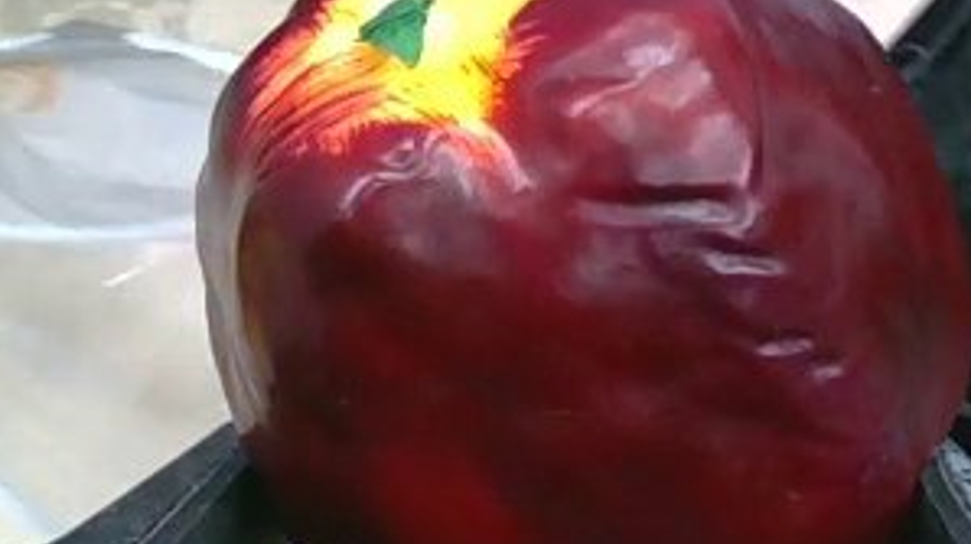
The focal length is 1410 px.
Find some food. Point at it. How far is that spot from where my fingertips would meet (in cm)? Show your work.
Where the fingertips would meet: at (596, 460), depth ~ 14.8 cm
Food: at (584, 245), depth ~ 10.4 cm
Ahead = object depth - fingertip depth = 10.4 - 14.8 = -4.4 cm
Right of the fingertips ~ 0.1 cm
Down from the fingertips ~ -2.3 cm
Distance = sqrt(ahead**2 + right**2 + down**2) = sqrt((-4.4)**2 + 0.1**2 + (-2.3)**2) = 5.0 cm
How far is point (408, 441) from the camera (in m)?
0.110
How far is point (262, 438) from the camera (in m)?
0.120
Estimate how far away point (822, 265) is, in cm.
10.9
